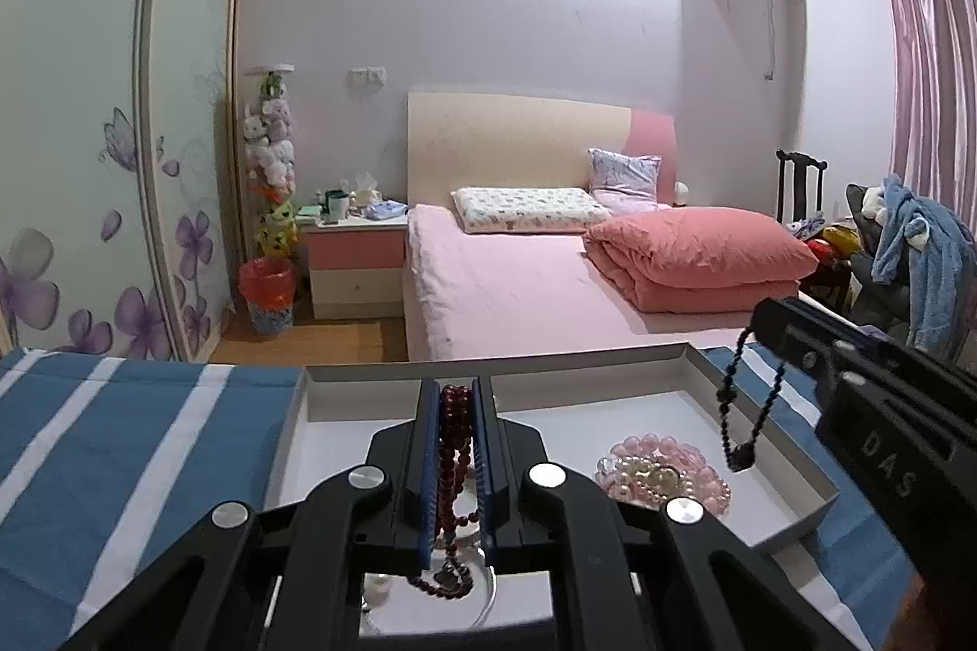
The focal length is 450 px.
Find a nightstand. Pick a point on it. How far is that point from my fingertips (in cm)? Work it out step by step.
Where the fingertips would meet: at (455, 394), depth ≈ 13.1 cm
Nightstand: at (355, 257), depth ≈ 190.4 cm
Ahead = object depth − fingertip depth = 190.4 − 13.1 = 177.3 cm
Right of the fingertips ≈ -44.1 cm
Down from the fingertips ≈ -12.4 cm
Straight-line distance = √(ahead² + right² + down²) = √(177.3² + (-44.1)² + (-12.4)²) = 183.1 cm
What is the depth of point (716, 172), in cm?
237.3
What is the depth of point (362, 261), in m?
1.913
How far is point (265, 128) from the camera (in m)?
1.783
